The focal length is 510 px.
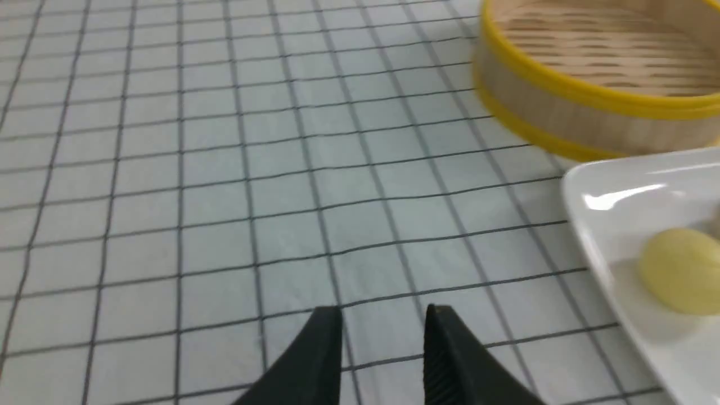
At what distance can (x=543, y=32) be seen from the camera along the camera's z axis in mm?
478

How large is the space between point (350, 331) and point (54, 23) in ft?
1.485

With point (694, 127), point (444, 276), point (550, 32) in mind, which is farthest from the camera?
point (550, 32)

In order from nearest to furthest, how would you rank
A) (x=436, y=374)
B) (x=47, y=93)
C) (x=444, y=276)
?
(x=436, y=374), (x=444, y=276), (x=47, y=93)

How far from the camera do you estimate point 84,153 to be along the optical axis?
0.398 m

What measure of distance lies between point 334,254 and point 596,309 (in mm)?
170

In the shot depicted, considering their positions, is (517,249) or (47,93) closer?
(517,249)

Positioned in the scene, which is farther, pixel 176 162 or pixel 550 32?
pixel 550 32

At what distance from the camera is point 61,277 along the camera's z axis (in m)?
0.325

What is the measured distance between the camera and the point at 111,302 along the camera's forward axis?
0.314 meters

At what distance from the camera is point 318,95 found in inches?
17.81

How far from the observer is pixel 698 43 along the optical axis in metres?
0.472

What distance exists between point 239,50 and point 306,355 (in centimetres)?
45.5

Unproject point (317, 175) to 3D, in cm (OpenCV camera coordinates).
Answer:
(-3.5, -2.6, 39.0)

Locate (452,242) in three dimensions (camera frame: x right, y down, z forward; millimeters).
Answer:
(62, 23, 351)

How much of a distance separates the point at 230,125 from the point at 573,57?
30.6 cm

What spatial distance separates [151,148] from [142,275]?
12.1 cm

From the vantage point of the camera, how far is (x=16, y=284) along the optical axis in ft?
1.050

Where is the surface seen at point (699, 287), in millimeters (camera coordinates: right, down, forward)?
(191, 45, 290)

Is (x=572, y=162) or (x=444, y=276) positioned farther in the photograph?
(x=572, y=162)

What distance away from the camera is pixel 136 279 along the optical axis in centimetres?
32.5

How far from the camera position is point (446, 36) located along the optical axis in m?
0.520
